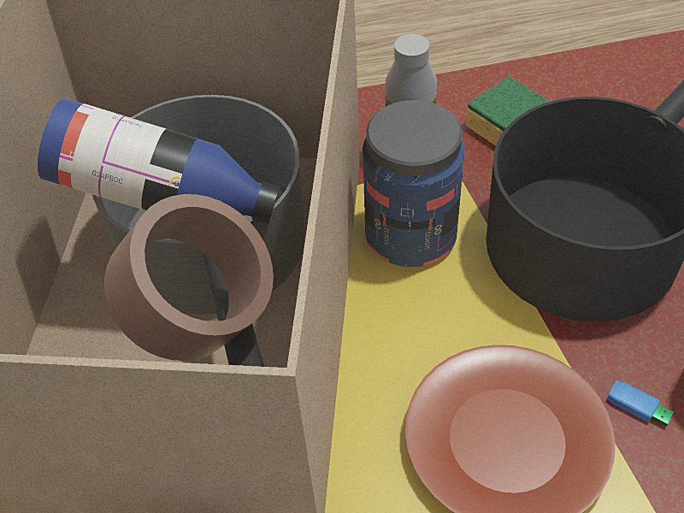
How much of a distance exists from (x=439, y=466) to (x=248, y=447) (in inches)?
7.11

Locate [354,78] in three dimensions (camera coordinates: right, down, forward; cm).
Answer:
(1.0, -15.1, 73.5)

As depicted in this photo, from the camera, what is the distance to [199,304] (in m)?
0.716

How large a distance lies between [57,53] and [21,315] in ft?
0.747

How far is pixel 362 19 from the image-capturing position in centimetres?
251.9

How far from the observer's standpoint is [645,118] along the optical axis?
28.87 inches

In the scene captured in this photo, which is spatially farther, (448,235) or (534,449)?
(448,235)

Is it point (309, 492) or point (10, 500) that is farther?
point (10, 500)

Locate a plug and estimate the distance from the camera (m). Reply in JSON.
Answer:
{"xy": [639, 403], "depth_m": 0.649}

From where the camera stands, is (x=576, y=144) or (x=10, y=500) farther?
(x=576, y=144)

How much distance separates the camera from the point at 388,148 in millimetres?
666

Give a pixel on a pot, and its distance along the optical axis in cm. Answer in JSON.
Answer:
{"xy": [592, 199], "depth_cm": 78.8}

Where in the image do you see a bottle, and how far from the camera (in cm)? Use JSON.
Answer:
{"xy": [143, 162], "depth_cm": 61.6}

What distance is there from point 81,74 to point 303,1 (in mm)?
222

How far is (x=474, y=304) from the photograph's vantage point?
725 mm

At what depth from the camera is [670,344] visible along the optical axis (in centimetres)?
69.2

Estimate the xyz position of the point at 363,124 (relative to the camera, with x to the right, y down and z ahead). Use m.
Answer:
(0.022, -0.132, 0.872)

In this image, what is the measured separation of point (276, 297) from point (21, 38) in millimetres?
289

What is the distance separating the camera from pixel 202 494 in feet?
1.814

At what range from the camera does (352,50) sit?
70.6 cm
